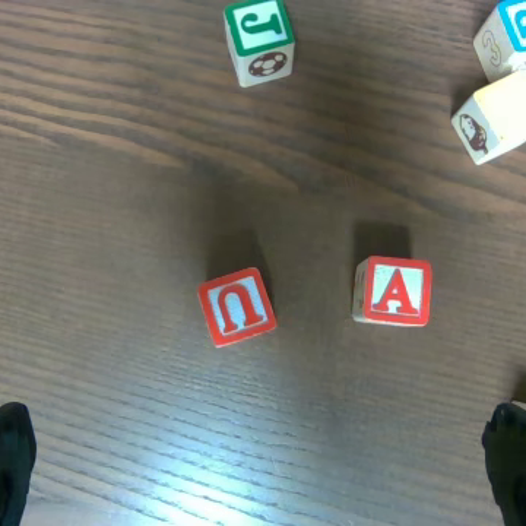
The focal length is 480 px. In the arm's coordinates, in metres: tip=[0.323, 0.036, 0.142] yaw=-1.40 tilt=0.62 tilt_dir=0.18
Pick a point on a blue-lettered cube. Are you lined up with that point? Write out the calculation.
Blue-lettered cube: pixel (522, 35)
Where the gripper would land if lowered vertically: (253, 378)
Offset right in the picture ≈ 0.133 m
Offset up in the picture ≈ 0.169 m
Picture right, in the arm's axes = (cos(yaw), sin(yaw)) = (cos(-1.40), sin(-1.40)) = (0.170, -0.985)
Picture up, in the arm's axes = (-sin(yaw), cos(yaw)) = (0.985, 0.170)
Move = offset right * picture right + offset up * picture up = 0.133 * (0.170, -0.985) + 0.169 * (0.985, 0.170) = (0.189, -0.102) m
Goal = tip + move = (0.323, 0.036) + (0.189, -0.102) = (0.512, -0.066) m
Length of the move = sqrt(0.189^2 + (-0.102)^2) = 0.215 m
Lined up (within 0.02 m)? 0.215 >= 0.02, so no
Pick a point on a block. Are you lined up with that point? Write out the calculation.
Block: pixel (259, 31)
Where the gripper would land if lowered vertically: (253, 378)
Offset right in the picture ≈ 0.002 m
Offset up in the picture ≈ 0.172 m
Picture right, in the arm's axes = (cos(yaw), sin(yaw)) = (cos(-1.40), sin(-1.40)) = (0.170, -0.985)
Picture up, in the arm's axes = (-sin(yaw), cos(yaw)) = (0.985, 0.170)
Move = offset right * picture right + offset up * picture up = 0.002 * (0.170, -0.985) + 0.172 * (0.985, 0.170) = (0.170, 0.027) m
Goal = tip + move = (0.323, 0.036) + (0.170, 0.027) = (0.493, 0.063) m
Length of the move = sqrt(0.170^2 + 0.027^2) = 0.172 m
Lined up (within 0.02 m)? 0.172 >= 0.02, so no
